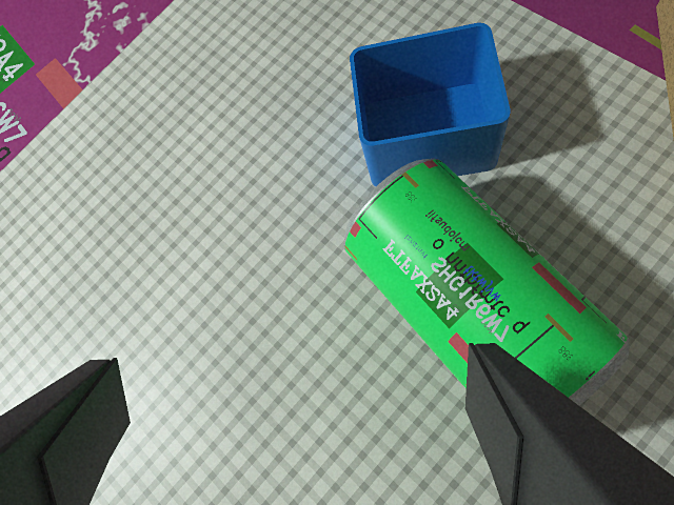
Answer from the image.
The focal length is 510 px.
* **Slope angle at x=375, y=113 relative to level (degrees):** 0°
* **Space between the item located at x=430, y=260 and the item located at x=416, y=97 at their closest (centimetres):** 0.9 cm
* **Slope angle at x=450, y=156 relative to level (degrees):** 90°
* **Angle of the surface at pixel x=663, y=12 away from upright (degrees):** 0°
